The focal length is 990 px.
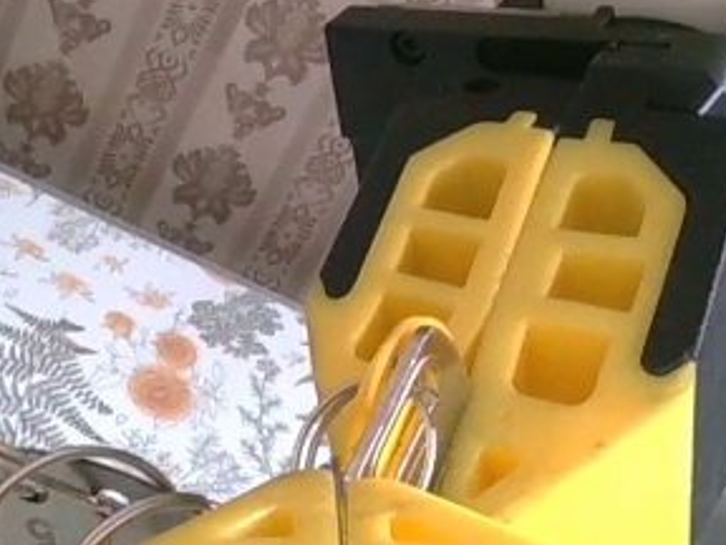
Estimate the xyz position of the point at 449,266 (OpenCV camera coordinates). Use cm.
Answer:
(1.2, -0.1, 13.5)

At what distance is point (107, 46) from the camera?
69.8cm

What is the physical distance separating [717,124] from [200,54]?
60.6 cm

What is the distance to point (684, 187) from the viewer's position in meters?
0.127

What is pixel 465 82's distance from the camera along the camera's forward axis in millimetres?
163

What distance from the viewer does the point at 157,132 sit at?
73.4 cm

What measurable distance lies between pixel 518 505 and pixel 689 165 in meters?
0.050

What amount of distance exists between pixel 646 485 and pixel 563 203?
0.037 m

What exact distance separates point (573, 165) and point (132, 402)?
1.582 ft

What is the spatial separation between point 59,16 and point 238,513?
671 mm

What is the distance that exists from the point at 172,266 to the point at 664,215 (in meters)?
0.589

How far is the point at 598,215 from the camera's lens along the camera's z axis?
13.3 centimetres

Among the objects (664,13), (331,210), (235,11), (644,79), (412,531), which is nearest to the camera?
(412,531)

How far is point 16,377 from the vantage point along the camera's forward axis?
1.798ft

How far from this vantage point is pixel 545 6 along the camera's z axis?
17.2 centimetres

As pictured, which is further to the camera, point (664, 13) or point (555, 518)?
point (664, 13)

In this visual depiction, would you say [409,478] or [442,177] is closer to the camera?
[409,478]

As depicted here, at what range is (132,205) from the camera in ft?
2.533

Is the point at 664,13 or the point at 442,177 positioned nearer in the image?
the point at 442,177

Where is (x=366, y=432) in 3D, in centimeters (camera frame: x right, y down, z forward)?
(0.0, 1.7, 10.6)

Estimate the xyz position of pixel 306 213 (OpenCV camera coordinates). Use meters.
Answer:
(-0.045, -0.047, 0.767)

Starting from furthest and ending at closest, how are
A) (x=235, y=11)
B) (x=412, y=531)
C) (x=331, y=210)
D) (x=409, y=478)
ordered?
(x=331, y=210), (x=235, y=11), (x=409, y=478), (x=412, y=531)

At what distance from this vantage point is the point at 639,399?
0.113 m
